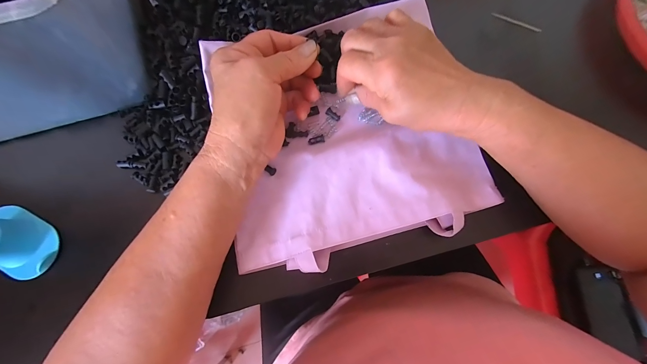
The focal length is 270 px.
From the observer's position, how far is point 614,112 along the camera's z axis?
33.0 centimetres

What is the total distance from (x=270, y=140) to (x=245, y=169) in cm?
3.2

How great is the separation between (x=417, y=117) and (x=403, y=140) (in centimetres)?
4.5

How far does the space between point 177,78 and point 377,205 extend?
0.802ft

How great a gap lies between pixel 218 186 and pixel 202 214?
0.93 inches

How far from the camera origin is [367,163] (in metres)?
0.261

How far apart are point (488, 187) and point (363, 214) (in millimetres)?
128

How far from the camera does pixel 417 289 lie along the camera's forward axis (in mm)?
330

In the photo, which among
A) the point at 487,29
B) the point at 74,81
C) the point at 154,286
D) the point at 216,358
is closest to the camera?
the point at 154,286

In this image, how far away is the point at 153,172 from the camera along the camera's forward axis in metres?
0.278

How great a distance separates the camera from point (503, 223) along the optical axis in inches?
10.75

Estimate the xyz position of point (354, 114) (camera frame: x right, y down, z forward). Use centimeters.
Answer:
(3.3, -7.3, 29.3)

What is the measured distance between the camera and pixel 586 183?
211mm

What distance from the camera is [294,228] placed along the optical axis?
248mm

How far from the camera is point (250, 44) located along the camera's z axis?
227mm

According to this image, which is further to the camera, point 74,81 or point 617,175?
point 74,81

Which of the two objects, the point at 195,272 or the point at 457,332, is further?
the point at 457,332

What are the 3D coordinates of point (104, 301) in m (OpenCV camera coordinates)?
(-0.154, 0.084, 0.190)

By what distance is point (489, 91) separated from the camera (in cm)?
21.2

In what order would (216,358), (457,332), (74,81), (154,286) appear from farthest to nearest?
1. (216,358)
2. (74,81)
3. (457,332)
4. (154,286)

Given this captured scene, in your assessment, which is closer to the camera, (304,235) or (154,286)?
(154,286)

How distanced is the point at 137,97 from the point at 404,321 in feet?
1.170

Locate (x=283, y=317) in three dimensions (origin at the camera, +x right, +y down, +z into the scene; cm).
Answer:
(-6.7, 22.5, 45.3)
